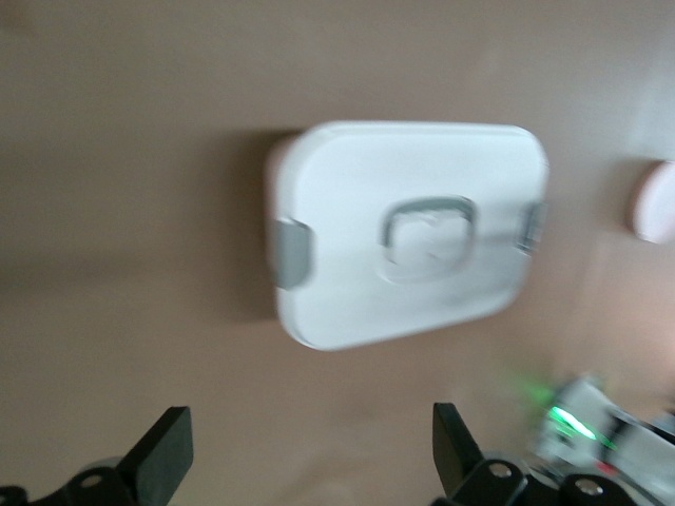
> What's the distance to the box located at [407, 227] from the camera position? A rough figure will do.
434mm
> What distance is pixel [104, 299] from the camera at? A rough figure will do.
474mm
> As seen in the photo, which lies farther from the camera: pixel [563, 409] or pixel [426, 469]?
pixel [563, 409]
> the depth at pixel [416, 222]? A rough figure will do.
437mm
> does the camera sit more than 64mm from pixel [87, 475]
yes
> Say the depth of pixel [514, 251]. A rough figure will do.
528mm
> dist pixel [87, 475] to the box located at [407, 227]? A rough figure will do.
368mm
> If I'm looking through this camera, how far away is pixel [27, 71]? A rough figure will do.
379mm
